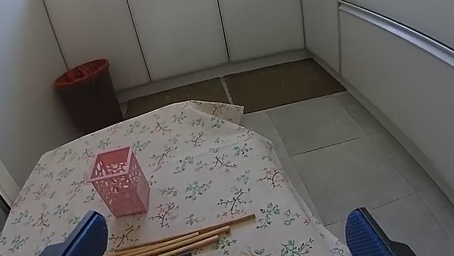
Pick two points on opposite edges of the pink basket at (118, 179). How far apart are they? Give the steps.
True span ≈ 12.5 cm
Edge pixels: (104, 151), (134, 213)
Span in the image = √((134 - 104)² + (213 - 151)²) = 69 px
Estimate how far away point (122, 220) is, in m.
0.502
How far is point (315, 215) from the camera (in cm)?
75.0
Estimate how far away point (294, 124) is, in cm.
110.1
